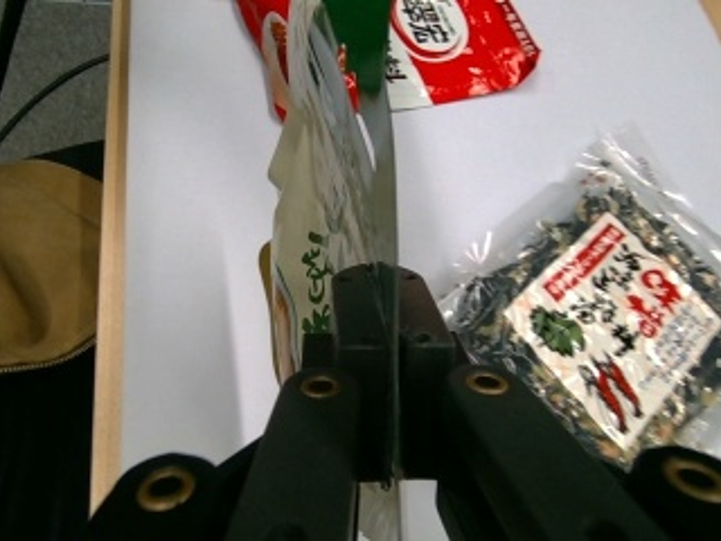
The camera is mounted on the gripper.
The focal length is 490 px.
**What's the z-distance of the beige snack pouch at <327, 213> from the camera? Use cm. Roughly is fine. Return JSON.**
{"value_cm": 13}

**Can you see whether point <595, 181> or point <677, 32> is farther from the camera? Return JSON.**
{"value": "point <677, 32>"}

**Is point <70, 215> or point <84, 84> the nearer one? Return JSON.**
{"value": "point <70, 215>"}

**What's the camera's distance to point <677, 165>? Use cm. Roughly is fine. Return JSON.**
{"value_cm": 39}

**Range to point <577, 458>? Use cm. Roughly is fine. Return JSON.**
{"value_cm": 6}

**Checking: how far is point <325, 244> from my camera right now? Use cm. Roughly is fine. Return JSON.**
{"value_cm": 13}

